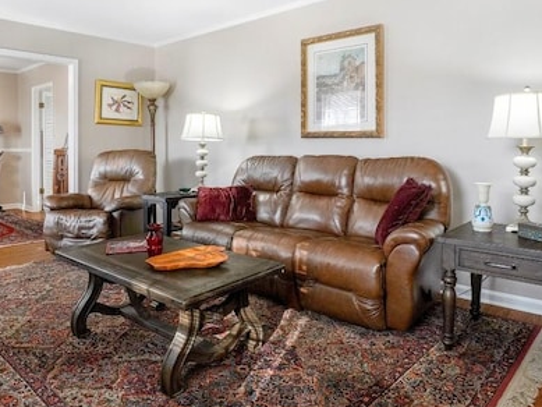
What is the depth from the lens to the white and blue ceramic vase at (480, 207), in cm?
233.0
